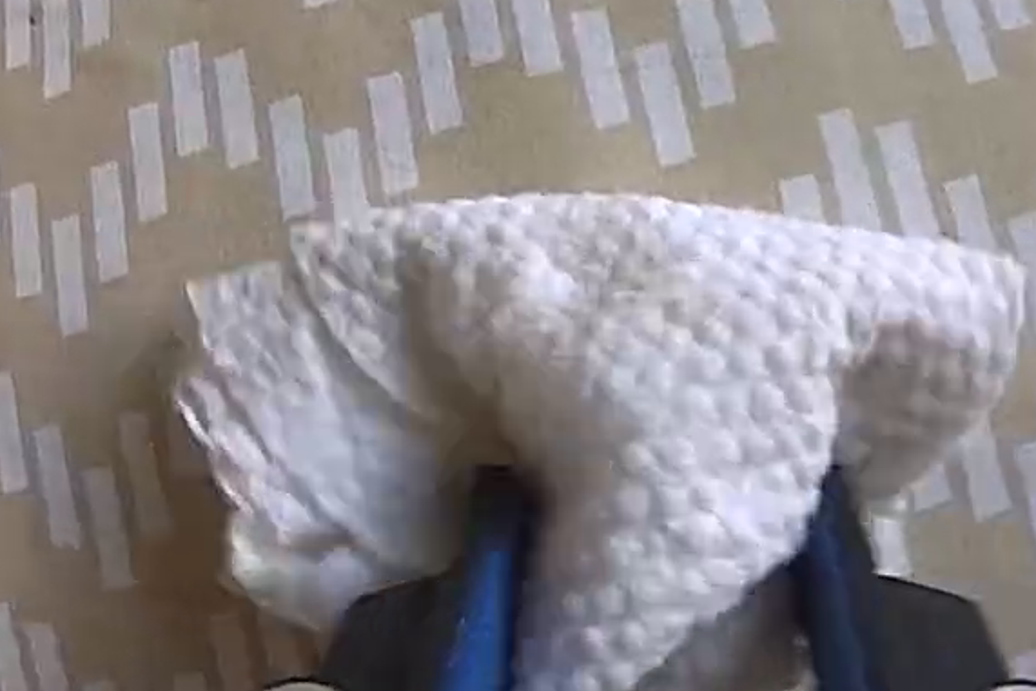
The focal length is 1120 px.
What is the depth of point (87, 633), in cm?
12.7
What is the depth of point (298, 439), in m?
0.12
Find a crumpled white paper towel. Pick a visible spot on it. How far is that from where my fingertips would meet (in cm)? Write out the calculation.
Where the fingertips would meet: at (655, 523), depth ≈ 13.1 cm
Crumpled white paper towel: at (615, 350), depth ≈ 10.7 cm
Forward = object depth - fingertip depth = 10.7 - 13.1 = -2.4 cm
Right of the fingertips ≈ -0.4 cm
Down from the fingertips ≈ -2.3 cm
Distance = √(forward² + right² + down²) = √((-2.4)² + (-0.4)² + (-2.3)²) = 3.3 cm
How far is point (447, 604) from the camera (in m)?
0.09
